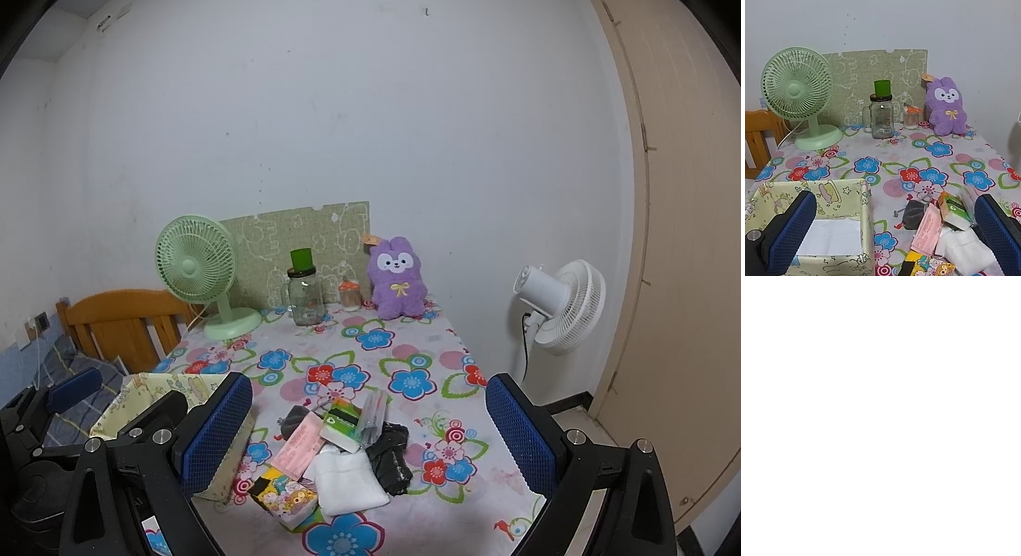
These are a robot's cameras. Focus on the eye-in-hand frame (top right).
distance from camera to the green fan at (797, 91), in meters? 0.492 m from the camera.
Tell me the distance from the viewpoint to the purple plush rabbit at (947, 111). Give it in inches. 26.6 in, roughly.
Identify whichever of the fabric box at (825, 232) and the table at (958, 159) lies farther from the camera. It's the table.
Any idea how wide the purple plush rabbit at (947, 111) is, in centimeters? It measures about 12.5 cm.
